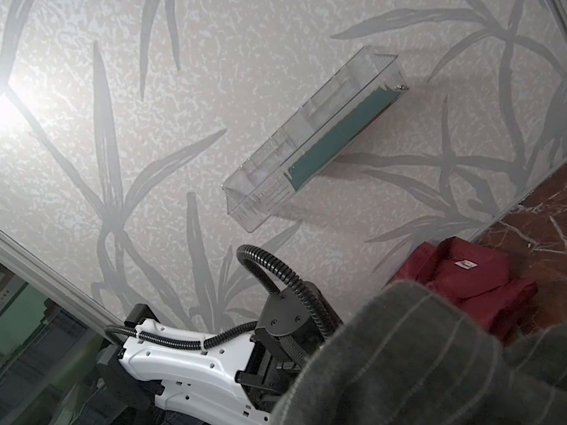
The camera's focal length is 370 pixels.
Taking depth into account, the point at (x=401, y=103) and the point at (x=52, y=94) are 0.625 m apart.
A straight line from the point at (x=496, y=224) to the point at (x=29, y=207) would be 0.893 m long.
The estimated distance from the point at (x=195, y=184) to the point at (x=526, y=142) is 0.673 m.
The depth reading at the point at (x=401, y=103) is 0.738 m.
